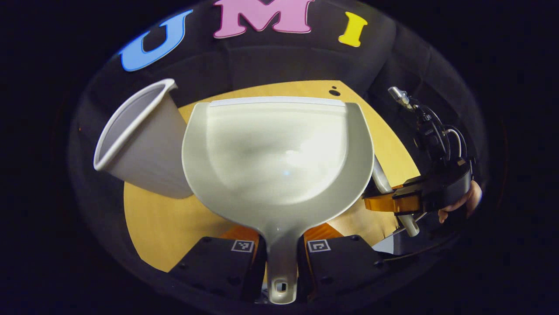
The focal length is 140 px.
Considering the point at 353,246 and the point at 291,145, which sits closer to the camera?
the point at 353,246

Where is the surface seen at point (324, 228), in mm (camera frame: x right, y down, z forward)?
(35, 60, 95)

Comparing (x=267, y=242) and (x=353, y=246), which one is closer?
(x=353, y=246)

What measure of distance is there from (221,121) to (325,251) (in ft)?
0.498

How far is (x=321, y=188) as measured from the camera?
0.127m

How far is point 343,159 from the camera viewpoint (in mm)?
132

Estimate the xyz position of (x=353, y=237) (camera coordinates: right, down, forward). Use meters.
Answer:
(0.049, 0.057, 0.070)

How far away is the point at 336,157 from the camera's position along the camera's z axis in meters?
0.133

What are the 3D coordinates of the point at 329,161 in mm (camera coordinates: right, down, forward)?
(49, 1, 133)

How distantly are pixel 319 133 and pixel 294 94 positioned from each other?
0.997 ft

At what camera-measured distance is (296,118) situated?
0.130m

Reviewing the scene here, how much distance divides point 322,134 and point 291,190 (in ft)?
0.232

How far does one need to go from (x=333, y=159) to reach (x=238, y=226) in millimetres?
114

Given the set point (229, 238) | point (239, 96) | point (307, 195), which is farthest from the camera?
point (239, 96)

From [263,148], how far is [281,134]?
0.023 meters

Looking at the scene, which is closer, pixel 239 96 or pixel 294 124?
pixel 294 124

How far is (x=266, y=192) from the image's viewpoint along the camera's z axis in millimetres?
125

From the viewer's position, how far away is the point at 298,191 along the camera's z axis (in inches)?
4.98

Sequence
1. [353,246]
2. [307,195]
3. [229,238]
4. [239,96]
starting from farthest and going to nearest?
[239,96]
[307,195]
[229,238]
[353,246]

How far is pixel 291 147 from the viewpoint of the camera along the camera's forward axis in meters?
0.135

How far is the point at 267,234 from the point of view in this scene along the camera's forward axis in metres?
0.092

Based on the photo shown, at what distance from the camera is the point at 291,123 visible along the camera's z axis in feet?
0.429
